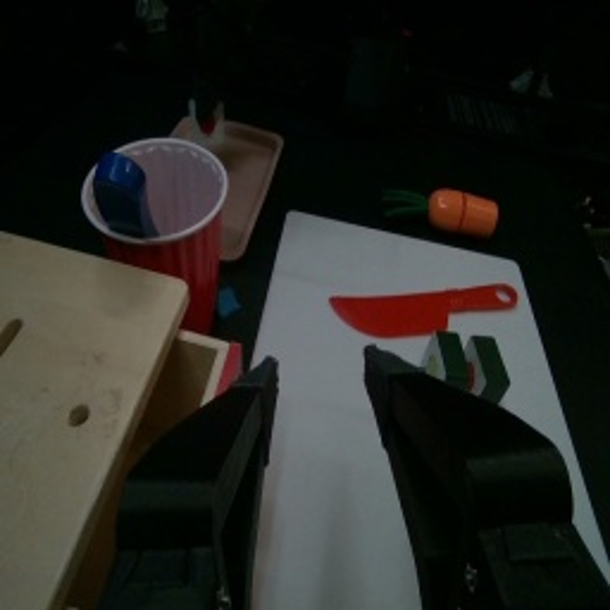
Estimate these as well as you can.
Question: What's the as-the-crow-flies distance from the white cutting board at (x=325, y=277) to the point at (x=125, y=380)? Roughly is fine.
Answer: 232 millimetres

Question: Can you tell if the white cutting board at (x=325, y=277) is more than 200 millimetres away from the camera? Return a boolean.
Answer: True

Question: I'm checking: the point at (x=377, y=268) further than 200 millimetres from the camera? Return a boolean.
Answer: True

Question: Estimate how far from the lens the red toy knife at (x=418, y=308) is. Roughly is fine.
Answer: 357 millimetres

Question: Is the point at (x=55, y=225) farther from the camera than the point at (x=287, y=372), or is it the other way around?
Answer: The point at (x=55, y=225)

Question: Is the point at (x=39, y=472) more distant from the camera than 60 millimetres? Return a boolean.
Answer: True

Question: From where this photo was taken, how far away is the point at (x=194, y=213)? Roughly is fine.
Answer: 304 millimetres

